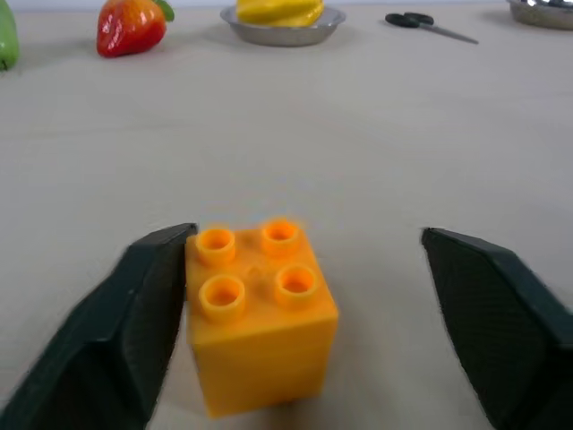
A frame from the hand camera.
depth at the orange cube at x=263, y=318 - 81 millimetres
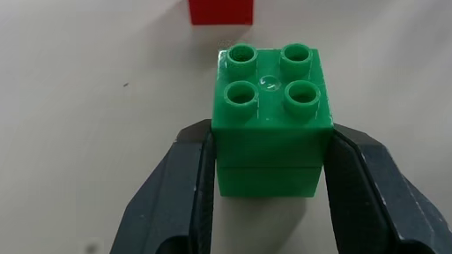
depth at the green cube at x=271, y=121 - 93 millimetres
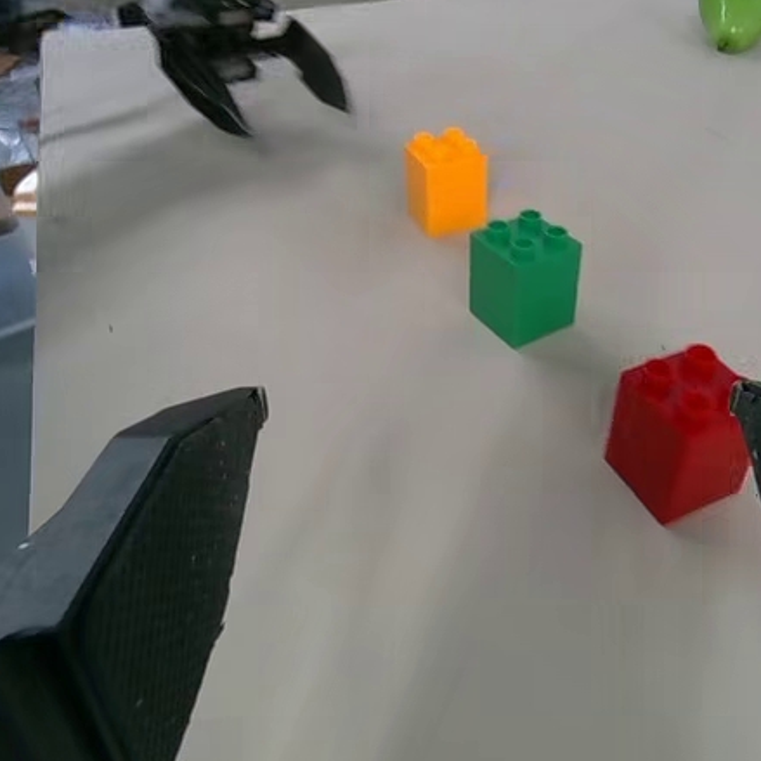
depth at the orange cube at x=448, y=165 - 322 millimetres
